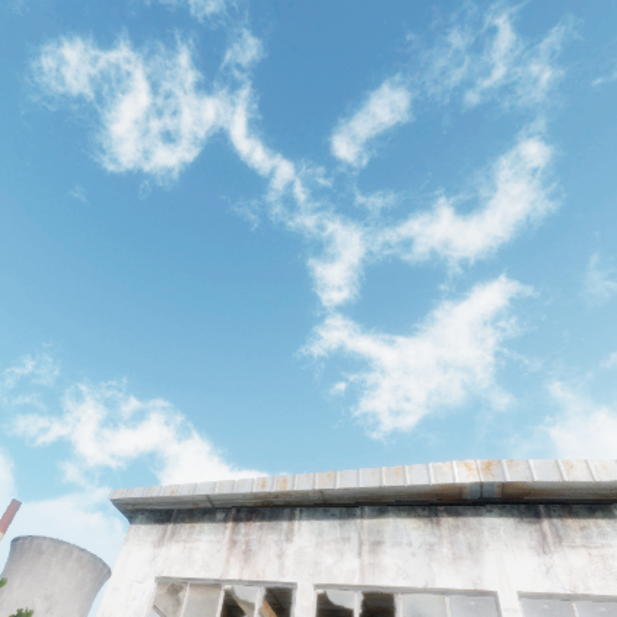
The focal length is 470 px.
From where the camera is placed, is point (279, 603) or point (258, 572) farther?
point (279, 603)

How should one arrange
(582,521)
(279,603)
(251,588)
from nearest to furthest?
(582,521)
(251,588)
(279,603)

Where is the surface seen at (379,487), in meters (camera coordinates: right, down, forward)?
(1.65, 4.38, 10.92)

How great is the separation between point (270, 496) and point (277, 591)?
20.3ft

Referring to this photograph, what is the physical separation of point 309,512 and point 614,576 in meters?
6.19

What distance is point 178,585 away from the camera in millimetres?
13354

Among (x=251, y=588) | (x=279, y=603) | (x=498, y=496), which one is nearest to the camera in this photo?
(x=498, y=496)

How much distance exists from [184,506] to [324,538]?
13.4 ft

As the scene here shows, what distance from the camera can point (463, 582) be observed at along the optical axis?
9.41 meters

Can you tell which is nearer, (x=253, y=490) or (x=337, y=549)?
(x=337, y=549)

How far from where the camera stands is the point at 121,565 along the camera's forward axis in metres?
11.0

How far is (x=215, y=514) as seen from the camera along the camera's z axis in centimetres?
1178

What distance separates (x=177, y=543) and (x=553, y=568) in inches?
338

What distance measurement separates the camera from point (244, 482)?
38.4ft

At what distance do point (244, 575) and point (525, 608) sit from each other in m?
9.51

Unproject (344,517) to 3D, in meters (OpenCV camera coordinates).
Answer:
(0.85, 5.22, 11.06)

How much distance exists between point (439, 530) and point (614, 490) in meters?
3.61

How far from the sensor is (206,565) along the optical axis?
10.6 meters

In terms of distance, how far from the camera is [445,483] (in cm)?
1065

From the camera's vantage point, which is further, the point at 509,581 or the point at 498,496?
the point at 498,496

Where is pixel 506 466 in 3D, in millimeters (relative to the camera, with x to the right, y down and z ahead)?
(4370, 3667, 10725)

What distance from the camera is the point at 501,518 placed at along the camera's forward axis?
409 inches

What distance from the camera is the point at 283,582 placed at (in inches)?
396
